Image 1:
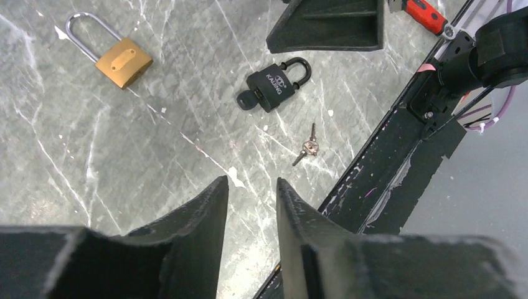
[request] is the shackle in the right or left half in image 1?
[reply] Left.
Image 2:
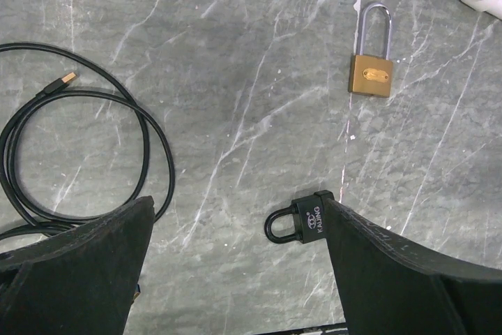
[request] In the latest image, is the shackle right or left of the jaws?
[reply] Right.
